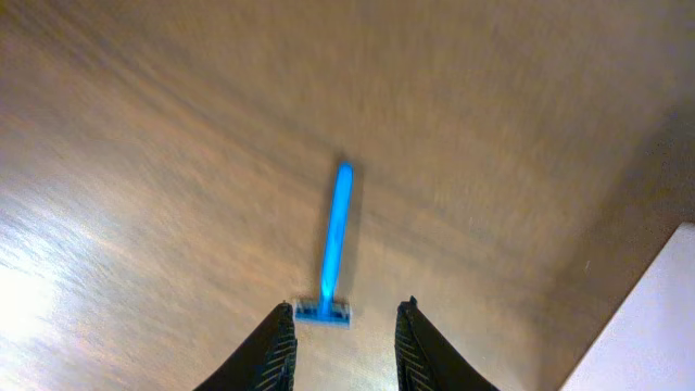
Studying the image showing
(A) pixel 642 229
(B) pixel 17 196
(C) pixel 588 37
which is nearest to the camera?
(B) pixel 17 196

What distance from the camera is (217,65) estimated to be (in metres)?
0.24

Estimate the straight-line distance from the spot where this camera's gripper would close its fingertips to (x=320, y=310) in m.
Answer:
0.17

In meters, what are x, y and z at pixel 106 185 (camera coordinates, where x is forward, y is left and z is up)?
(0.238, 0.165, 0.008)

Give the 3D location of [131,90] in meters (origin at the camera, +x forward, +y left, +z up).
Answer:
(0.233, 0.145, 0.071)

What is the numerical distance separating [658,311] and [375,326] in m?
0.21

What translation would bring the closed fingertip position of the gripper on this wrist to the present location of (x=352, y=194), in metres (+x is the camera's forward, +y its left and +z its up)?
(0.158, -0.004, 0.035)

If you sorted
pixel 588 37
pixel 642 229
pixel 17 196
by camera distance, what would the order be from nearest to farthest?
pixel 17 196 < pixel 588 37 < pixel 642 229

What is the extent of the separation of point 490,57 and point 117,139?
0.27 m

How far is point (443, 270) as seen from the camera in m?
0.27

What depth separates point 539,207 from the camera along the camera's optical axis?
26.6 cm

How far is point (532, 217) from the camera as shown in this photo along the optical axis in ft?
0.88

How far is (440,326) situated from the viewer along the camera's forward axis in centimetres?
27.0

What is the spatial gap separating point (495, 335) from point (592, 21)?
0.24m

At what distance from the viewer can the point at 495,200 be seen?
0.862 ft

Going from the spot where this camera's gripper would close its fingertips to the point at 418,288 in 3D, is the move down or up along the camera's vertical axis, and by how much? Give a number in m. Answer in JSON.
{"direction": "down", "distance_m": 0.035}

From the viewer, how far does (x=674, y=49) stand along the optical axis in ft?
0.86

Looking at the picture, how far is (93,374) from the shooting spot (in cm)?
25.2

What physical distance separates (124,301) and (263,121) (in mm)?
162

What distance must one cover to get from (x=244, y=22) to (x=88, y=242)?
0.608 feet

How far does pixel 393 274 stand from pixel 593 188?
0.17 m

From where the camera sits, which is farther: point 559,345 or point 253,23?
point 559,345

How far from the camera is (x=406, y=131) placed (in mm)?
252

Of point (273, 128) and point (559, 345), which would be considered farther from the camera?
point (559, 345)

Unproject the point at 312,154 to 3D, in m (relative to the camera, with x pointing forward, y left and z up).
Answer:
(0.248, 0.026, 0.029)

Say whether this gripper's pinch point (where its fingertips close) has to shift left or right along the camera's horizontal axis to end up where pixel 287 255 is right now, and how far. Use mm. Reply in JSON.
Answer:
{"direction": "left", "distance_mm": 43}
